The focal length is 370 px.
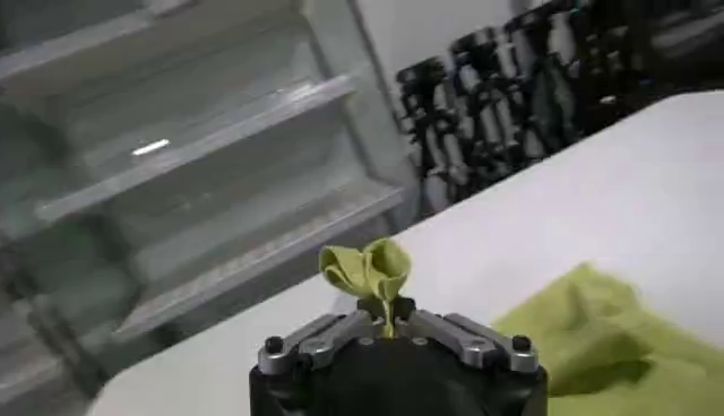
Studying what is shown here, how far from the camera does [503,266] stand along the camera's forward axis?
0.452m

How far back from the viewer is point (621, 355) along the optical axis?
0.907 ft

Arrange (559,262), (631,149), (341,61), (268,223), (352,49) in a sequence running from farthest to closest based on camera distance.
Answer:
1. (268,223)
2. (341,61)
3. (352,49)
4. (631,149)
5. (559,262)

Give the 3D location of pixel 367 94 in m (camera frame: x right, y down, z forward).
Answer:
(0.012, -0.354, 1.117)

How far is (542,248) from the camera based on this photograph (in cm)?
45.4

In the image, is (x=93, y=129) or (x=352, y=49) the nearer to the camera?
(x=352, y=49)

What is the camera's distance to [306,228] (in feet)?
3.884

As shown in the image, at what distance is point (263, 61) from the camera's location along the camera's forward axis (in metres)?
1.345

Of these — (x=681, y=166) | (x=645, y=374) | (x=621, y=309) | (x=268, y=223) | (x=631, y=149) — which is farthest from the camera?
(x=268, y=223)

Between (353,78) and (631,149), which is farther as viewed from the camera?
(353,78)

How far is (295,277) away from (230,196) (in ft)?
1.310

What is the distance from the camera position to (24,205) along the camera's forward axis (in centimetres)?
92.0

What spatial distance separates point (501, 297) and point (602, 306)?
0.096 meters

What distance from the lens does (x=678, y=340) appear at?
0.273 metres

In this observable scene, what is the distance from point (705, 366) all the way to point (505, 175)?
3.890 ft

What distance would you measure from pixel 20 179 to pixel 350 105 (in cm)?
98.8

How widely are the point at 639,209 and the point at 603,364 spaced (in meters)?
0.257

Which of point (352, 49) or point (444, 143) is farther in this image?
point (444, 143)

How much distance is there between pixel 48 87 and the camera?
1055 mm

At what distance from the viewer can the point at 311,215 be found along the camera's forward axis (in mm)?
1289

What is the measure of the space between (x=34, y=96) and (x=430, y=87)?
1.193m

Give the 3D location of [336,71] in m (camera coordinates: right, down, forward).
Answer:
(-0.095, -0.504, 1.334)

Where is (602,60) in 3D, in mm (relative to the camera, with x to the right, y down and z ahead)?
(910, -579, 1408)
